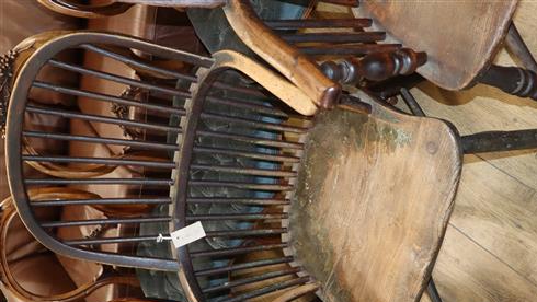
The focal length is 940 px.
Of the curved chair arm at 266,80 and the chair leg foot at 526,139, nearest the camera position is the curved chair arm.
